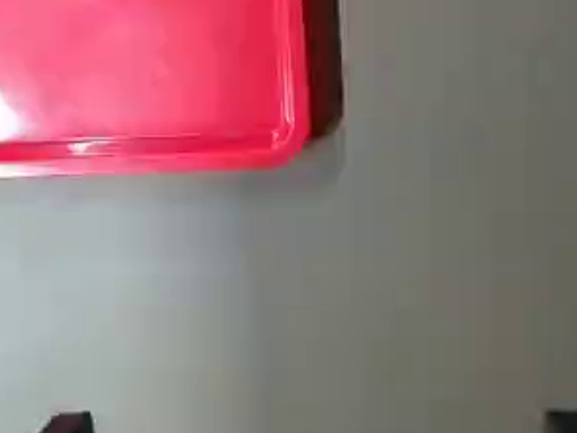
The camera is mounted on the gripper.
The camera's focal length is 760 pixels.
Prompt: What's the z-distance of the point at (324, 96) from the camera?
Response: About 58.7 centimetres from the camera.

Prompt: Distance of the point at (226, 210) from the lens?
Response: Approximately 62.2 centimetres.

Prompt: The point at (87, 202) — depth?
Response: Looks like 63.9 centimetres.

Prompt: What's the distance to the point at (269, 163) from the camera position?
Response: 57.5 centimetres, roughly.

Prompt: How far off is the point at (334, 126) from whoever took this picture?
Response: 59.1 centimetres from the camera.

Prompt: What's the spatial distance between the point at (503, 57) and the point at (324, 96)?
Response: They're about 14.0 centimetres apart.

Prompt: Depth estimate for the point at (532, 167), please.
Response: Roughly 57.5 centimetres from the viewpoint.

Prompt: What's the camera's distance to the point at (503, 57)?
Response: Looks like 55.8 centimetres.

